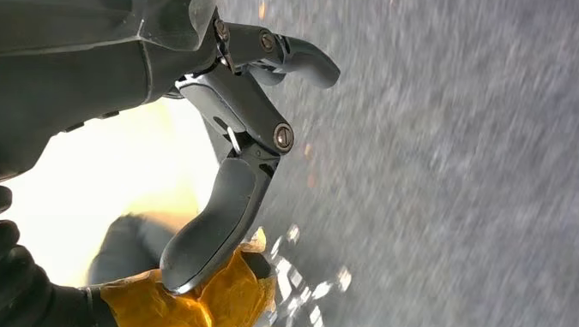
Query: Which has the larger distance to the camera, pixel (89, 192) or pixel (542, 261)?
Result: Pixel (89, 192).
Query: How far does pixel (334, 292) lie from the point of view of this shot?
Result: 84.6 cm.
Query: camera to pixel (493, 67) distance pls
Result: 48.0 cm.
Query: I want to know how far pixel (500, 162) is from the camera.
Result: 50.1 cm.
Query: What's the camera depth reading for pixel (201, 172)?
Result: 122.8 cm.
Query: 100 cm — is pixel (449, 2) closer than that to the camera?
Result: Yes.
Query: Find the real distance, not the image one, between pixel (334, 292) and pixel (89, 192).
Result: 78.2 cm.
Query: how far is pixel (493, 67) from pixel (500, 162) in real life
Result: 12.2 cm.
